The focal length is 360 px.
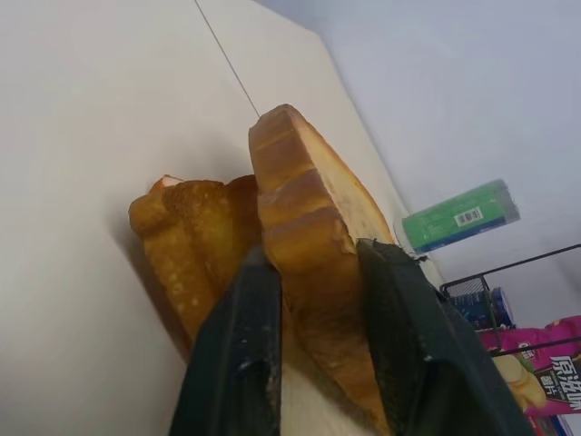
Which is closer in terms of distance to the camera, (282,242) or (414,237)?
(282,242)

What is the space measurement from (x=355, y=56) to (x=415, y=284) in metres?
0.627

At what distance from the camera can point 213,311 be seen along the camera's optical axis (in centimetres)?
6.9

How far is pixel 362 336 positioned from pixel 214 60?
0.811 feet

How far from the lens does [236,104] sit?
0.268 metres

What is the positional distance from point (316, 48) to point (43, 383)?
2.070 feet

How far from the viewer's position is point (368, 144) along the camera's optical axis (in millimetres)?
619

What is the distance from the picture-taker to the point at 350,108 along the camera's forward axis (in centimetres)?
62.8

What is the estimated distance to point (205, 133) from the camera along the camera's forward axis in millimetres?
208

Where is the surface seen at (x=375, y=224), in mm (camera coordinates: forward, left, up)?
(133, -32, -1)

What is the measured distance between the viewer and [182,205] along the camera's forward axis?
0.118 metres

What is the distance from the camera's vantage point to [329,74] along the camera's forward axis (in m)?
0.610

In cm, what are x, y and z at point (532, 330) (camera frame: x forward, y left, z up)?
(45.9, -31.6, -14.1)

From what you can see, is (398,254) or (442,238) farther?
(442,238)

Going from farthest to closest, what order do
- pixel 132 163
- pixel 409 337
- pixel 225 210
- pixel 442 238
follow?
1. pixel 442 238
2. pixel 132 163
3. pixel 225 210
4. pixel 409 337

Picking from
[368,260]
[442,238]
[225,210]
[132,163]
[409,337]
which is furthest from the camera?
[442,238]

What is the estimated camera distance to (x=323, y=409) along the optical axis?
0.345ft

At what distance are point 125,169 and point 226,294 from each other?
9.7 centimetres

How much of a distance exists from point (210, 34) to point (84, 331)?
0.838ft

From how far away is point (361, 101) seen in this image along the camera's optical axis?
24.95 inches

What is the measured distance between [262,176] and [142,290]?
0.062 meters

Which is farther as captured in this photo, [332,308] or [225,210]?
[225,210]

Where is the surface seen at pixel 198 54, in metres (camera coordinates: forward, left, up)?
(0.252, 0.065, 0.119)
